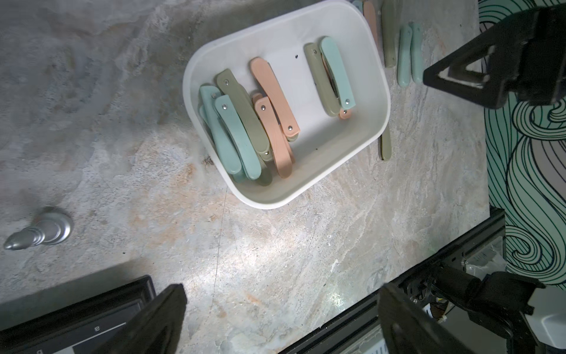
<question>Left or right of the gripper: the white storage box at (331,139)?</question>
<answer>right</answer>
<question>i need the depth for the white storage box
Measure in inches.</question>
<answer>12.0 in</answer>
